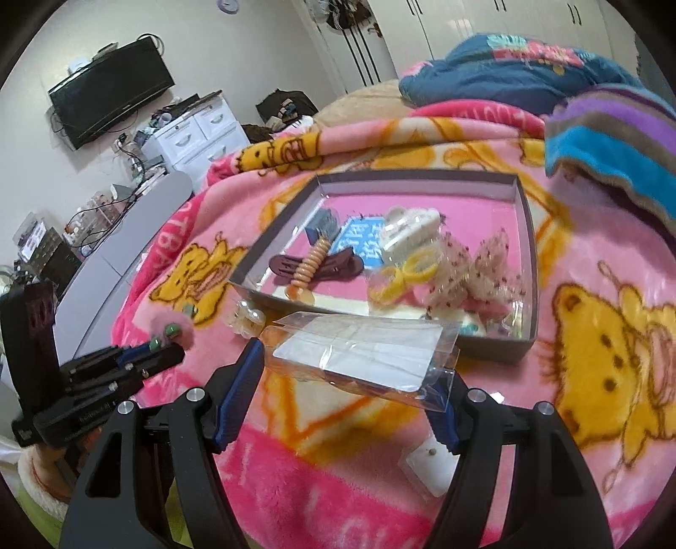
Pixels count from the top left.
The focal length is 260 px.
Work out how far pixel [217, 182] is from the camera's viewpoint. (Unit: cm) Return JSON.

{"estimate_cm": 49.8}

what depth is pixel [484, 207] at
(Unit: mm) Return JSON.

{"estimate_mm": 277}

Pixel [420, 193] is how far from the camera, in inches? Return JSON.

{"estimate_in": 13.2}

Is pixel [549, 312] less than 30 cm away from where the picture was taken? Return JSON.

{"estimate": true}

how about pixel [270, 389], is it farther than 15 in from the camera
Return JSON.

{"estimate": false}

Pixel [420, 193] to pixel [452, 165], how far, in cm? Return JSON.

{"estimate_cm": 9.8}

